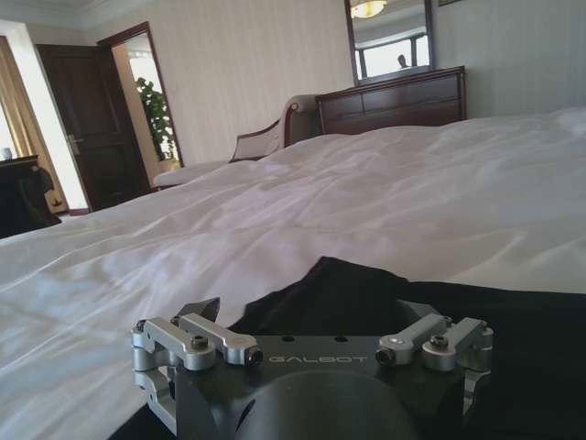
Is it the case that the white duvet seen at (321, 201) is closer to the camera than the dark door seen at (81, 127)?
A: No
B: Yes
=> B
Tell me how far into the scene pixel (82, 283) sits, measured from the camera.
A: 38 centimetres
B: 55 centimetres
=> A
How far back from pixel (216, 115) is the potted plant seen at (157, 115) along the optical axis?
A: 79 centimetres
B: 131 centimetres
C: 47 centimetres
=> A
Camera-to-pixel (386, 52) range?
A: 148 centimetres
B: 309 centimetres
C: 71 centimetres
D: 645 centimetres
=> B
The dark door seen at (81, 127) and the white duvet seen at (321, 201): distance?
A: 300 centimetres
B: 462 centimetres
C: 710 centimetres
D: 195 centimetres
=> B
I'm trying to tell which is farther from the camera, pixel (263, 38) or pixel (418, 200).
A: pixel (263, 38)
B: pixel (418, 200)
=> A
